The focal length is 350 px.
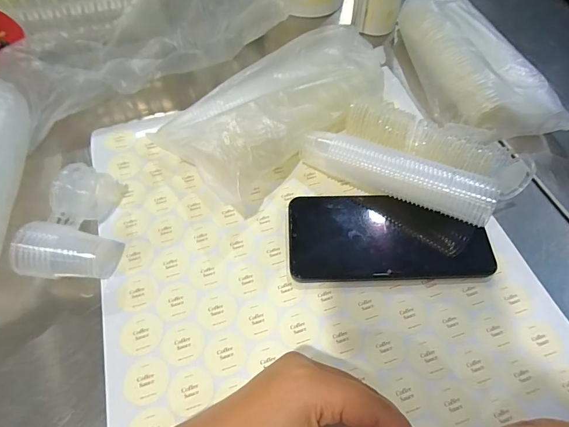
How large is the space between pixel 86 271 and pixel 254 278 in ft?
0.400

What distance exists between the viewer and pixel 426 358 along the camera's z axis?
0.795ft

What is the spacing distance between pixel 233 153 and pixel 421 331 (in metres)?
0.193

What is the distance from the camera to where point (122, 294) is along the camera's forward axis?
0.276 m

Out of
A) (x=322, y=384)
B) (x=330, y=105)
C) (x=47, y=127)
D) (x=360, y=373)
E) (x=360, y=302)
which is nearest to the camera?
(x=322, y=384)

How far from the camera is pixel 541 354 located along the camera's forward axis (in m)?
0.238

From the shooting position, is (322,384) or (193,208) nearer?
(322,384)

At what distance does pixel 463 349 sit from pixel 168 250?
0.777ft

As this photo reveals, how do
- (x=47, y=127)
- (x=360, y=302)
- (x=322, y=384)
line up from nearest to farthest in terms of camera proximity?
(x=322, y=384) < (x=360, y=302) < (x=47, y=127)

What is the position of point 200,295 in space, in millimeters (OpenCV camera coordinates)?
(-63, 63, 273)

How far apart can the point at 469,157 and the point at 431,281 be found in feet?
0.358

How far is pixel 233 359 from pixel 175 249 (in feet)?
0.332

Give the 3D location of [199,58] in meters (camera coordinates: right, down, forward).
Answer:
(-0.091, -0.167, 0.389)

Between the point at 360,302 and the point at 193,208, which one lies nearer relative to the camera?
the point at 360,302

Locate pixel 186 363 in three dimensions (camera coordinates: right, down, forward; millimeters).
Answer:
(-67, 104, 249)

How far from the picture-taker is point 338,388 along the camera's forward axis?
0.565 feet

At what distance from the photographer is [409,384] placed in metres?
0.234

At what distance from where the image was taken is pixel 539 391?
225 mm

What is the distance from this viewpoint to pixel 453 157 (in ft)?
0.957

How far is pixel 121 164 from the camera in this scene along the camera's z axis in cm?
34.0

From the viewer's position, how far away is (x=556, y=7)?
46.5 cm

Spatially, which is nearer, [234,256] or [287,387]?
[287,387]
